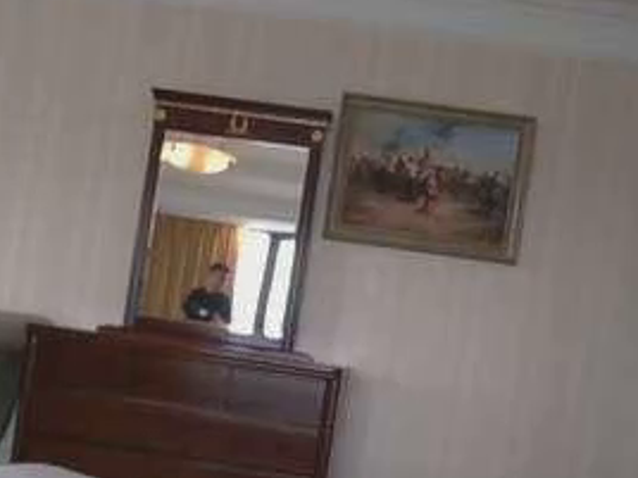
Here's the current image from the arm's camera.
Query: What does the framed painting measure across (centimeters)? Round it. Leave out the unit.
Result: 77
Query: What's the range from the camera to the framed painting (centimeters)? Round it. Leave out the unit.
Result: 375
